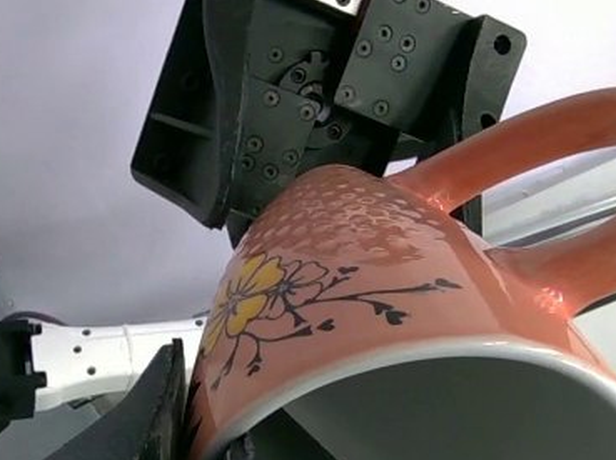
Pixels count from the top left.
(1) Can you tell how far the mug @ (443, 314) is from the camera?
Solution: 9.6 cm
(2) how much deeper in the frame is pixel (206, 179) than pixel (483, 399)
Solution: 5.8 cm
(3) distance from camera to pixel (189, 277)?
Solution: 86.6 cm
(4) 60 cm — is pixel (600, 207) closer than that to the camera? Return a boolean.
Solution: false
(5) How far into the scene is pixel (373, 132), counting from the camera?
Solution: 26.9 cm
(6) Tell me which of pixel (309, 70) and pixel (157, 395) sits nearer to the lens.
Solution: pixel (157, 395)
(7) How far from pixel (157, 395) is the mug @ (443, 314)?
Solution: 4.8 cm
